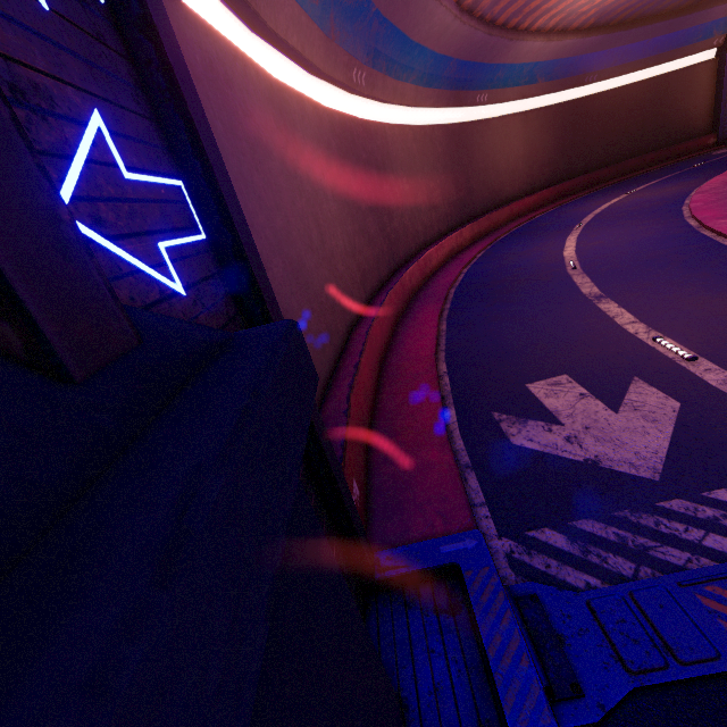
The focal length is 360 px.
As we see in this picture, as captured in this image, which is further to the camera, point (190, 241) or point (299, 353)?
point (190, 241)

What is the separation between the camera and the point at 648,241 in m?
15.3

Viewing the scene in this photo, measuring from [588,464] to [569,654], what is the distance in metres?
2.98

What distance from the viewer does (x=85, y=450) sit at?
0.95 metres

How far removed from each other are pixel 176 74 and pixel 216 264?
4.22 feet

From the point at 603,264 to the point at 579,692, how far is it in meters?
14.9

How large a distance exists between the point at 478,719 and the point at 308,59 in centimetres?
1353

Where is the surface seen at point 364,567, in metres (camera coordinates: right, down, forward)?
(0.01, 2.50, 4.46)

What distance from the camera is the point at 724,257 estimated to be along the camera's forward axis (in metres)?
11.6

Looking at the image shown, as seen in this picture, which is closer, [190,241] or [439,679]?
[190,241]

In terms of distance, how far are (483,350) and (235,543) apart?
10252 millimetres

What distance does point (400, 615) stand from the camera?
14.2ft

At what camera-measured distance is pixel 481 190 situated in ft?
89.9

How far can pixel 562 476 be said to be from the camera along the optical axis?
572cm

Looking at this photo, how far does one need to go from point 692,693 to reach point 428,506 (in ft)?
10.6

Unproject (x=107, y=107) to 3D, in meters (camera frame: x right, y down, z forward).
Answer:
(-1.43, -1.43, 2.02)

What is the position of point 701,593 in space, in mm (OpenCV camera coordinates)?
(3537, 2408, 3805)

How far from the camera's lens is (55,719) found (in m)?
0.48

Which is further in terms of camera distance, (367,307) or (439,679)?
(367,307)

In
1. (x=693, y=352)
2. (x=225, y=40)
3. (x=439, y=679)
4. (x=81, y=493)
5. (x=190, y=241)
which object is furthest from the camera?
(x=693, y=352)

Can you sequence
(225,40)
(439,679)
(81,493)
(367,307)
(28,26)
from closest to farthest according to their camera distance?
(81,493)
(28,26)
(439,679)
(225,40)
(367,307)

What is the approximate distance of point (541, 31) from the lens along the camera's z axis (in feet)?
79.5

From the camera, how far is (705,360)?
23.9 feet
